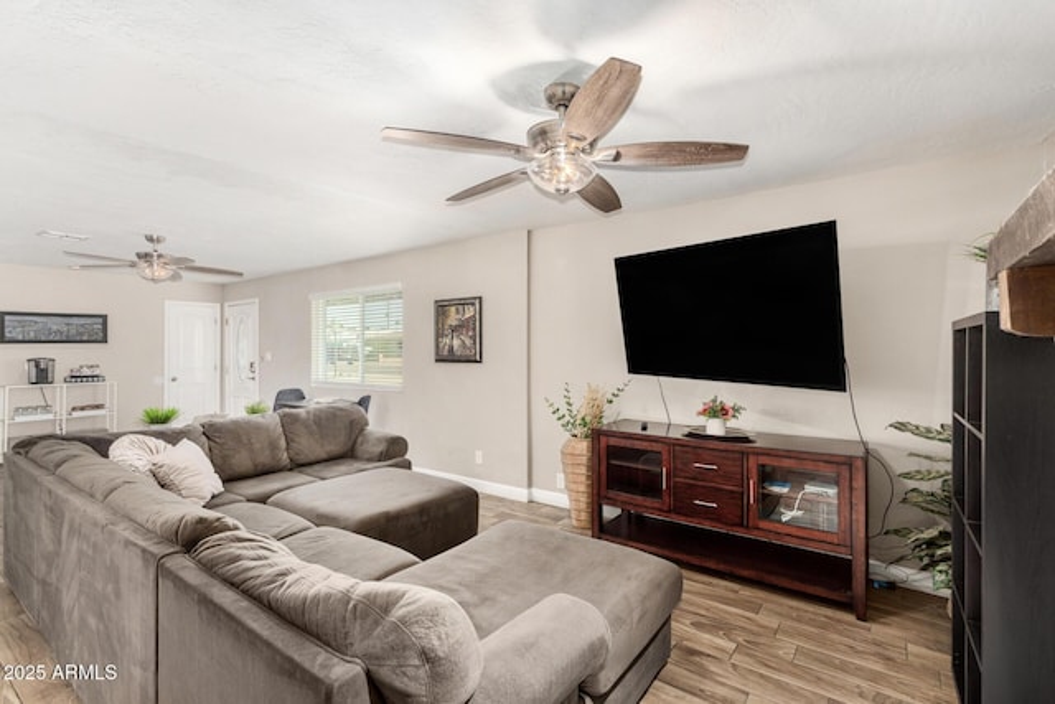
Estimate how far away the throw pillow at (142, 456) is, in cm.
266.8
